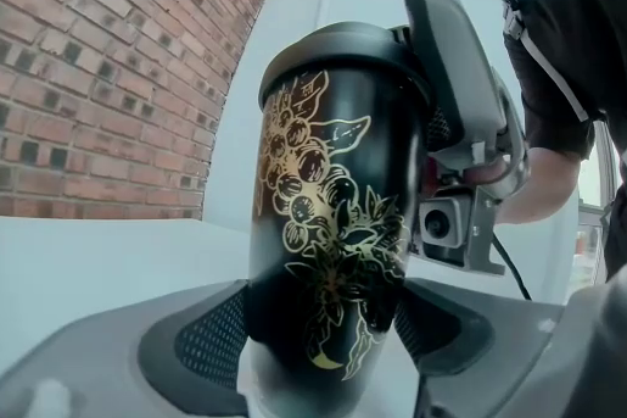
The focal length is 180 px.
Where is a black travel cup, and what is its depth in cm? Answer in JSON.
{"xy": [345, 98], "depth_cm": 7.5}
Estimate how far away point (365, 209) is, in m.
0.076
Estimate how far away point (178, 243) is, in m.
0.332
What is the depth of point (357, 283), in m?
0.077
